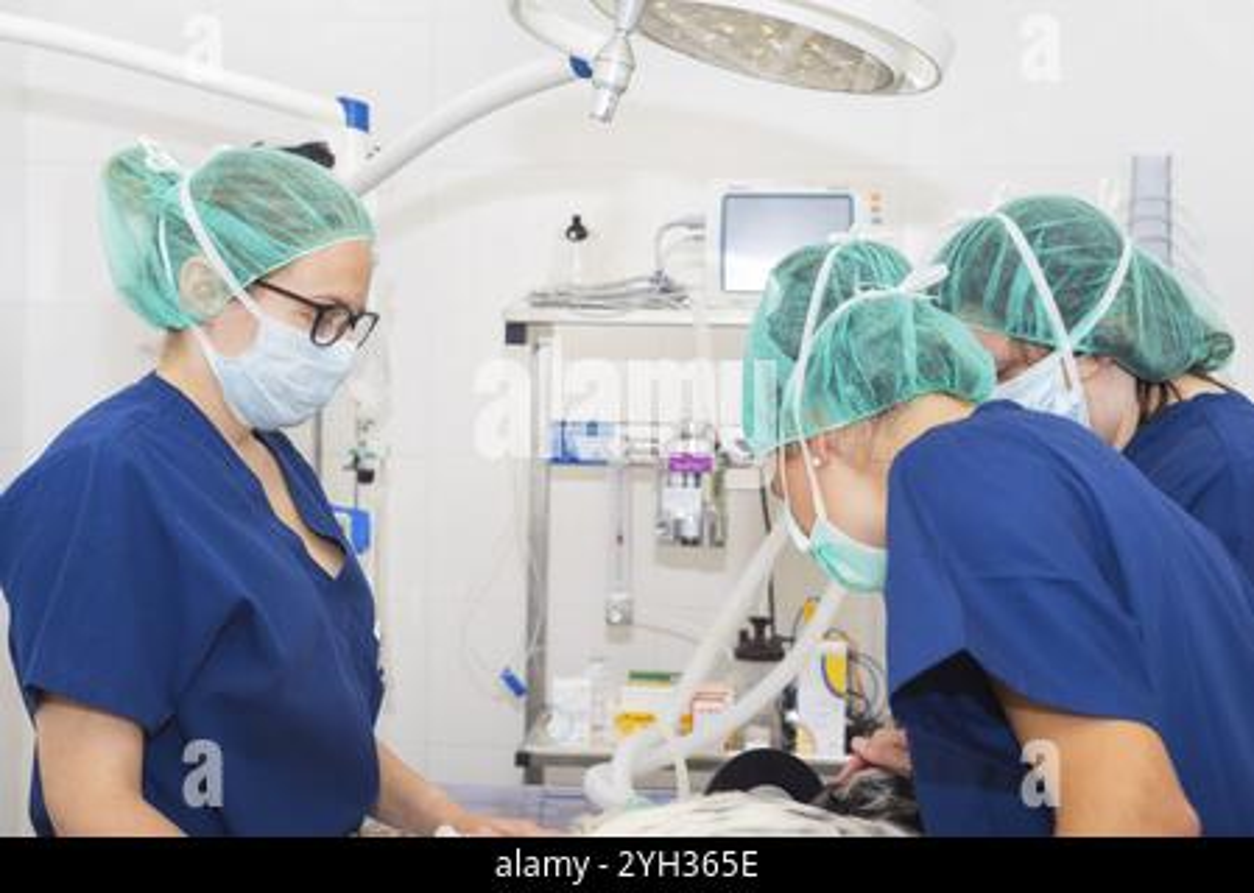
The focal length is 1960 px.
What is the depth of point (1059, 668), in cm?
135.8
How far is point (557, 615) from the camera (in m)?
2.773
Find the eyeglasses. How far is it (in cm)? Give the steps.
Location: (330, 319)
Edge pixels: (258, 283), (370, 336)
Apparent size = √((370 - 258)² + (336 - 283)²) = 124 px
Physical size ≈ 11.3 cm
Depth = focal length × physical size / apparent size = 1960 × 11.3 / 124 = 178.6 cm
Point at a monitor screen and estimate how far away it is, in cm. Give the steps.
Location: (775, 233)
Edge pixels: (721, 263), (853, 196)
Apparent size = √((853 - 721)² + (263 - 196)²) = 148 px
Physical size ≈ 18.7 cm
Depth = focal length × physical size / apparent size = 1960 × 18.7 / 148 = 247.6 cm
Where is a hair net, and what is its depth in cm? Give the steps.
Location: (1079, 288)
Edge pixels: (950, 241), (1233, 347)
Apparent size = √((1233 - 950)² + (347 - 241)²) = 302 px
Physical size ≈ 26.8 cm
Depth = focal length × physical size / apparent size = 1960 × 26.8 / 302 = 173.9 cm
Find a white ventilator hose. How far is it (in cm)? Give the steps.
Location: (696, 671)
Edge pixels: (601, 807), (830, 587)
Apparent size = √((830 - 601)² + (807 - 587)²) = 318 px
Physical size ≈ 31.0 cm
Depth = focal length × physical size / apparent size = 1960 × 31.0 / 318 = 191.1 cm
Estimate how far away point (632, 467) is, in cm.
274.7
